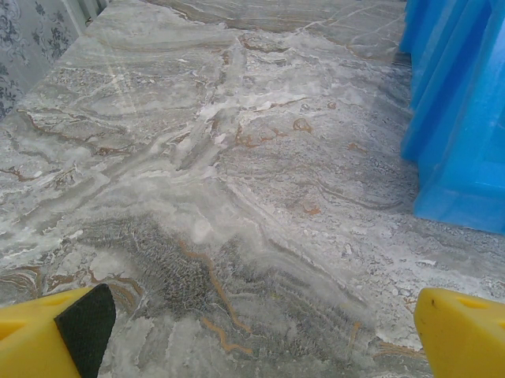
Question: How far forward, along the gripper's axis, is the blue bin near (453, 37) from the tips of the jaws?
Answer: Roughly 9.4 cm ahead of the tips.

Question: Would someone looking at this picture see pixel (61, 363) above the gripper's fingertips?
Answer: No.

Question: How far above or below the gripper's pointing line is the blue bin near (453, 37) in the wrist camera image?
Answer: The blue bin near (453, 37) is 7.4 cm up.

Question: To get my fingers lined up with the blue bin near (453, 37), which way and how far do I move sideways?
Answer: Roughly 9.1 cm to the right.

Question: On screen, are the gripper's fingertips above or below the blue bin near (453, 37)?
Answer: In the picture, the gripper's fingertips are below the blue bin near (453, 37).

